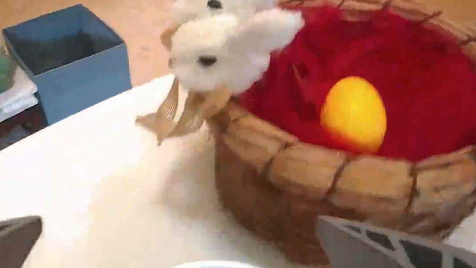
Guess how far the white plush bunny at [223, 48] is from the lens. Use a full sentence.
In this image, the depth of the white plush bunny at [223, 48] is roughly 24.3 centimetres.

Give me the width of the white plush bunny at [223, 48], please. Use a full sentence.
For the white plush bunny at [223, 48], the width is 6.3 centimetres.

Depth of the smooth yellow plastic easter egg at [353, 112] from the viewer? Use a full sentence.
The smooth yellow plastic easter egg at [353, 112] has a depth from the camera of 25.4 centimetres.

